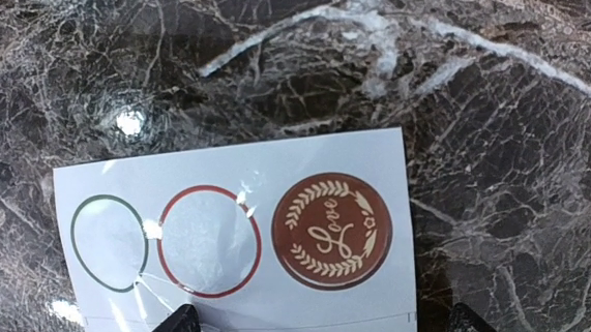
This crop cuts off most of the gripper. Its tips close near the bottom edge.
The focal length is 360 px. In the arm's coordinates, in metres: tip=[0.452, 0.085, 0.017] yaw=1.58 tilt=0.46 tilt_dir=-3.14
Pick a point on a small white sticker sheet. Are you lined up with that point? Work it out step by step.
Small white sticker sheet: at (284, 237)
Spot straight below the gripper: (322, 321)
Gap right in the image ≈ -0.011 m
Gap up in the image ≈ 0.027 m
Image right, in the arm's axes = (cos(yaw), sin(yaw)) = (cos(1.58), sin(1.58)) = (-0.009, 1.000)
Image up, in the arm's axes = (-sin(yaw), cos(yaw)) = (-1.000, -0.009)
Move = gap right × image right + gap up × image up = -0.011 × (-0.009, 1.000) + 0.027 × (-1.000, -0.009) = (-0.027, -0.011) m
Goal = tip + move = (0.452, 0.085) + (-0.027, -0.011) = (0.425, 0.074) m
Length of the move = √((-0.027)² + (-0.011)²) = 0.029 m
Lined up (within 0.02 m)? 0.029 ≥ 0.02, so no
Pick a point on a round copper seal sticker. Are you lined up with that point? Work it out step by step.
Round copper seal sticker: at (332, 227)
Spot straight below the gripper: (322, 321)
Gap right in the image ≈ 0.003 m
Gap up in the image ≈ 0.030 m
Image right, in the arm's axes = (cos(yaw), sin(yaw)) = (cos(1.58), sin(1.58)) = (-0.009, 1.000)
Image up, in the arm's axes = (-sin(yaw), cos(yaw)) = (-1.000, -0.009)
Move = gap right × image right + gap up × image up = 0.003 × (-0.009, 1.000) + 0.030 × (-1.000, -0.009) = (-0.030, 0.003) m
Goal = tip + move = (0.452, 0.085) + (-0.030, 0.003) = (0.422, 0.088) m
Length of the move = √((-0.030)² + 0.003²) = 0.030 m
Lined up (within 0.02 m)? 0.030 ≥ 0.02, so no
